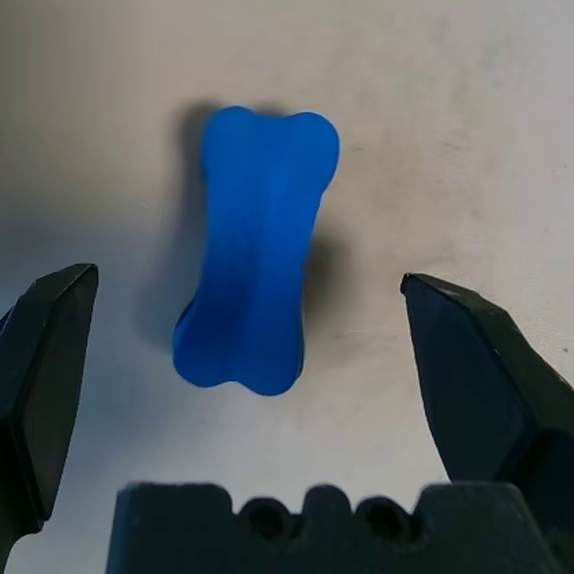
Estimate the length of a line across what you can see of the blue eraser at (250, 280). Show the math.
Actual size ≈ 6.1 cm
Endpoints: (236, 380), (275, 117)
Size in pixels = sqrt((275 - 236)^2 + (380 - 117)^2) = 266 px
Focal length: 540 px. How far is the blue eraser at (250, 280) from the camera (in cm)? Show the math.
Distance from the camera = focal length * actual size / size in pixels = 540 * 6.1 / 266 = 12.4 cm
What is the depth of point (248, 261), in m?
0.123
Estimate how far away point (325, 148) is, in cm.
12.0
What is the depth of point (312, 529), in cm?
5.9
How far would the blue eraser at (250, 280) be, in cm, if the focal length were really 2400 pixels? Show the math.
Distance from the camera = focal length * actual size / size in pixels = 2400 * 6.1 / 266 = 55.0 cm
